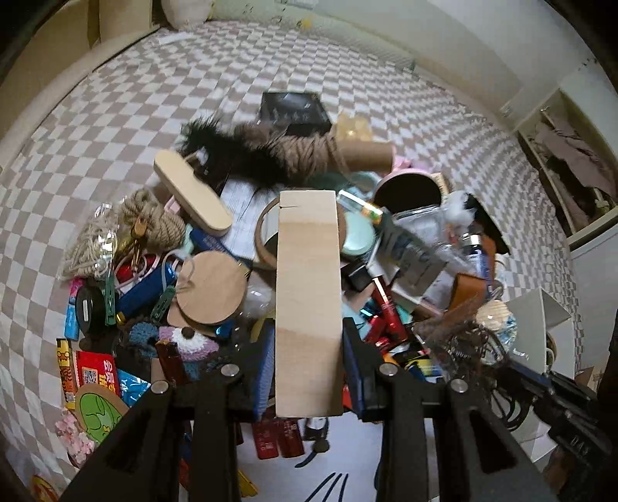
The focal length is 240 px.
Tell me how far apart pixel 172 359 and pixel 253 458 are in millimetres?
130

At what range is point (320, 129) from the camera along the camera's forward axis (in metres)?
0.333

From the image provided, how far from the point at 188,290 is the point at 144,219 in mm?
82

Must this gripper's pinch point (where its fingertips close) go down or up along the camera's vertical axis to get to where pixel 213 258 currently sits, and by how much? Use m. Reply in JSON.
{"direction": "up", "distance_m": 0.040}

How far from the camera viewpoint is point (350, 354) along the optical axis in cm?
9.3

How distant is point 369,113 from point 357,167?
0.288 m

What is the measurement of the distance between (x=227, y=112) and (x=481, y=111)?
50.09 inches

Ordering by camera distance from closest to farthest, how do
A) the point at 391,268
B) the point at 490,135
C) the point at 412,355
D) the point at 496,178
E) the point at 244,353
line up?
the point at 244,353
the point at 412,355
the point at 391,268
the point at 496,178
the point at 490,135

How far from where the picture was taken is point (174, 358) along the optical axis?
0.565 ft

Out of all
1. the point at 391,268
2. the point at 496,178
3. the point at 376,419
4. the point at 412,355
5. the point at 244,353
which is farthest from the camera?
the point at 496,178

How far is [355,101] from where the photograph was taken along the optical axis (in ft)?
1.478

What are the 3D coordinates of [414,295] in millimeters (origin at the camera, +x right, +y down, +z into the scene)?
(128, 37, 259)

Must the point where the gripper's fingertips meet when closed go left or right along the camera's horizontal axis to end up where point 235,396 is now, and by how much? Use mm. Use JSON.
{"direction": "left", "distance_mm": 24}

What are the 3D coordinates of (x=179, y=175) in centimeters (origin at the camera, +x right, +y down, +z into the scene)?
(-14.1, -9.9, 22.5)

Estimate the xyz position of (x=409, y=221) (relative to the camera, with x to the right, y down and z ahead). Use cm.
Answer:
(12.6, -5.3, 26.9)

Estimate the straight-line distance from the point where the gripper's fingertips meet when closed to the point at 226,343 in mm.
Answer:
112

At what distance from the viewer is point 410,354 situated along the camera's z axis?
0.250 metres

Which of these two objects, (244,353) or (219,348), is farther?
(219,348)

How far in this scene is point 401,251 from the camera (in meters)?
0.250

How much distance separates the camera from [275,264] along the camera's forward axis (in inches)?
9.27

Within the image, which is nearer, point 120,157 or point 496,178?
point 120,157

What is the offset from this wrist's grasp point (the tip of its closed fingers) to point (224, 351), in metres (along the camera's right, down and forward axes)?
(-0.073, 0.043, 0.064)

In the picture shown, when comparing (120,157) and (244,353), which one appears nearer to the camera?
(244,353)

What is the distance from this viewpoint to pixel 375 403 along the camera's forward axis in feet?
0.215

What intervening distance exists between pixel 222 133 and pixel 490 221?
44.0 cm

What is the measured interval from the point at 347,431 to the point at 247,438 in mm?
108

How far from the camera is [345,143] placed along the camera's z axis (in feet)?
0.867
